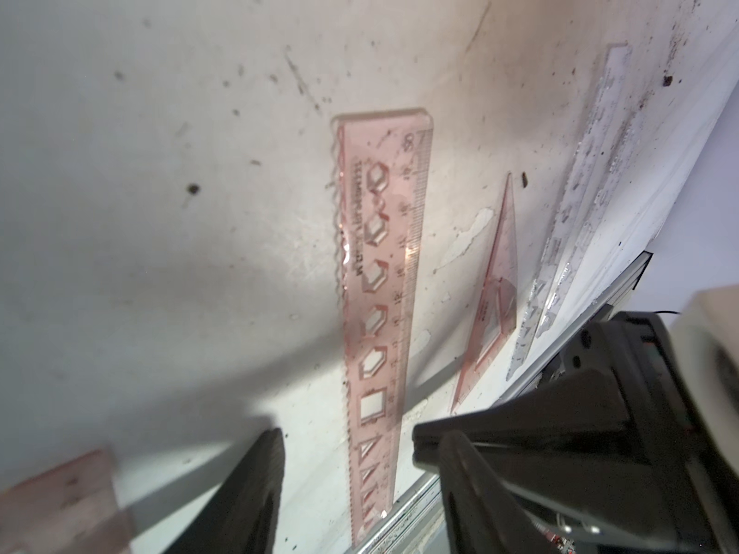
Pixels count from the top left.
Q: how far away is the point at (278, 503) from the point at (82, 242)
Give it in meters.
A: 0.083 metres.
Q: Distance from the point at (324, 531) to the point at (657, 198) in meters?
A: 0.486 metres.
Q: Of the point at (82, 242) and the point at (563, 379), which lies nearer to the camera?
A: The point at (82, 242).
